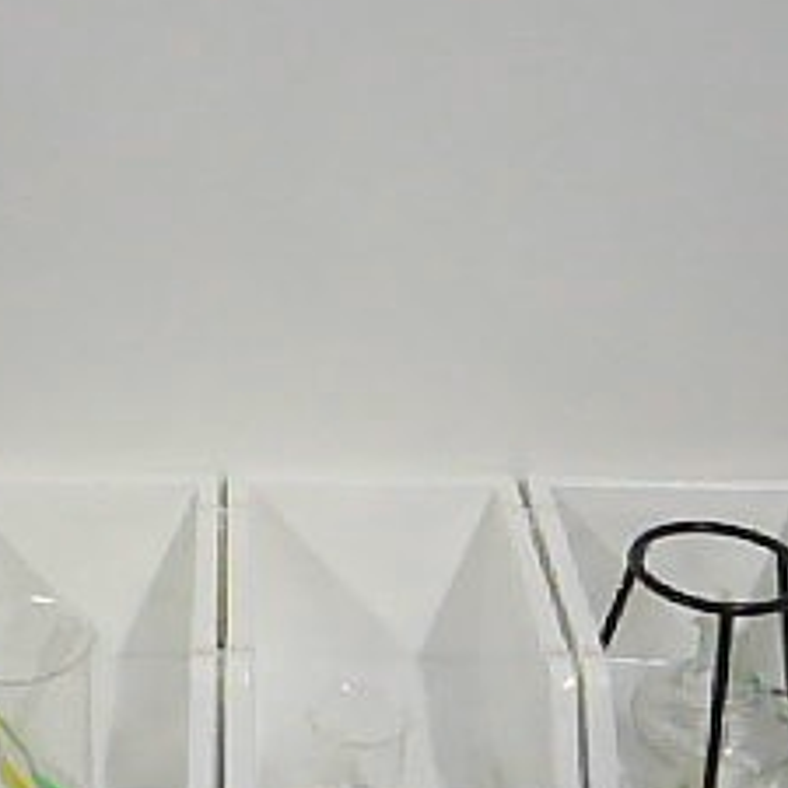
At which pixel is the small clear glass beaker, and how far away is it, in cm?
(355, 747), 87.3 cm
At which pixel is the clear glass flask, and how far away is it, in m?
(670, 751), 0.844 m
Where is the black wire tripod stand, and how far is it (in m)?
(705, 523), 0.911 m
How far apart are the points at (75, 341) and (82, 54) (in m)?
0.148
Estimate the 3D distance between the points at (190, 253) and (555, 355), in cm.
19.5
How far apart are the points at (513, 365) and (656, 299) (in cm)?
7.9
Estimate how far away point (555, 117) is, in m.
0.842
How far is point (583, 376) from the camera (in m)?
0.893
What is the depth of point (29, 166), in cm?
85.3
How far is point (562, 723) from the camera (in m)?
0.750
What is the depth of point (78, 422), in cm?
91.1
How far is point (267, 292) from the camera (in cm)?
88.1
